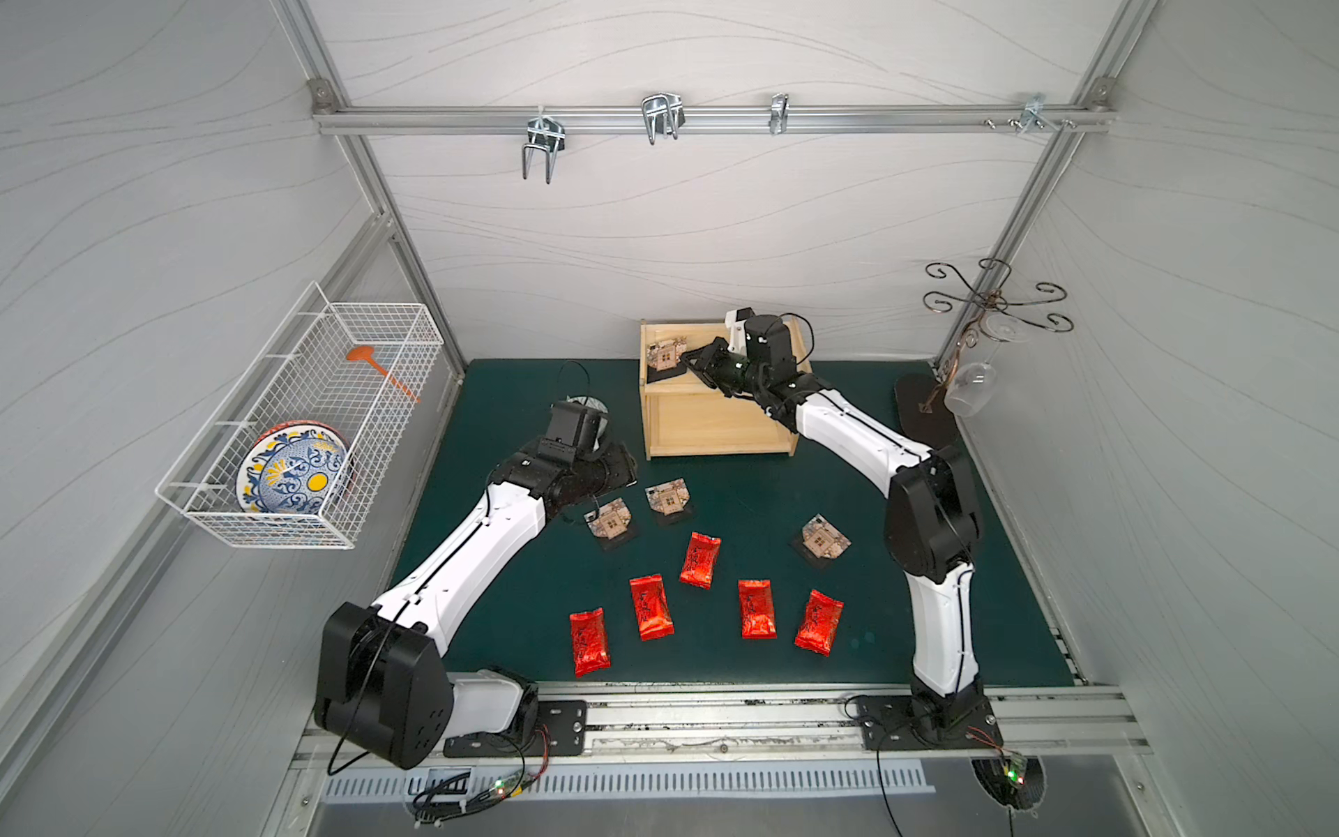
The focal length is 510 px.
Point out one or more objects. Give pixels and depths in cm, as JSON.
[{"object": "white wire basket", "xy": [351, 379], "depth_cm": 77.4}, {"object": "clear wine glass", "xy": [970, 378], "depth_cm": 91.8}, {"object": "metal scroll cup stand", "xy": [938, 302], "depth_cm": 87.7}, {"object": "aluminium top rail", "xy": [357, 123], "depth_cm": 80.5}, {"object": "orange plastic spatula", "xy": [360, 352], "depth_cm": 79.9}]
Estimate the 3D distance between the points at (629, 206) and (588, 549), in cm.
64.7
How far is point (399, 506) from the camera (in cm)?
104.0
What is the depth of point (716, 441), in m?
1.07
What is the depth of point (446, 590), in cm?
45.1
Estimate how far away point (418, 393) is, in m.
0.75
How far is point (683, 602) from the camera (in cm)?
87.0
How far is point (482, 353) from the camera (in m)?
1.23
